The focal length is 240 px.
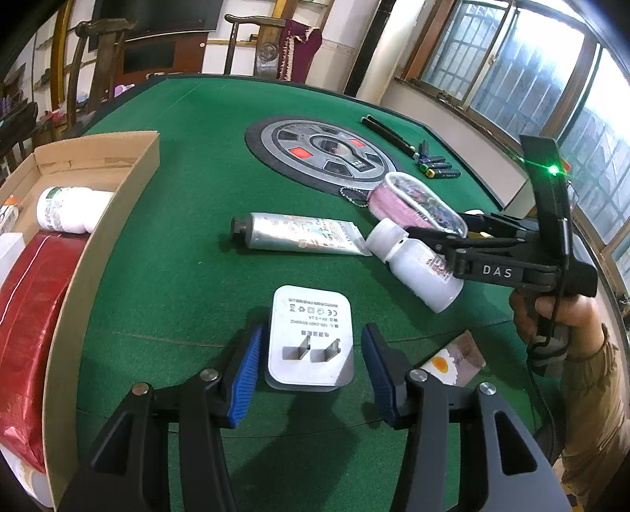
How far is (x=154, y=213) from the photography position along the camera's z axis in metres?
0.15

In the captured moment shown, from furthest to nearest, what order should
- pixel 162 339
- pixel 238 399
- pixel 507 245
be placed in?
pixel 507 245
pixel 162 339
pixel 238 399

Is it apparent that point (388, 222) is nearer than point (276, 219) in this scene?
No

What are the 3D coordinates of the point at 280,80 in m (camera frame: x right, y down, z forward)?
(-0.093, -0.507, 0.518)

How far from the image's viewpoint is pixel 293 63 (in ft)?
2.90

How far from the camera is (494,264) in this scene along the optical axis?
0.410ft

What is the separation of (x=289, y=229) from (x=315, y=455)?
13.6cm

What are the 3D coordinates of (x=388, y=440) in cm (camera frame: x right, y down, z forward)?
(4.2, 9.9, 10.6)

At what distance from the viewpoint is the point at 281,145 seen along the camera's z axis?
26.6cm

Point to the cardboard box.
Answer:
[118,205]

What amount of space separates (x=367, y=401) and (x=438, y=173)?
1.231 feet

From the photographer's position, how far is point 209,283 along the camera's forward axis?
136 mm

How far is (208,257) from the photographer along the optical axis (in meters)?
0.15

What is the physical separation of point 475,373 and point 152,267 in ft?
0.79

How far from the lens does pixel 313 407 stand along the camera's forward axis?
11.0 centimetres

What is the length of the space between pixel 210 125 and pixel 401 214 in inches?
10.52

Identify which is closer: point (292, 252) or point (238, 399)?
point (238, 399)

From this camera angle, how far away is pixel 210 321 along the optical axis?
4.84 inches

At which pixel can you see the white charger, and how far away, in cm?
(309, 343), 10.4 cm
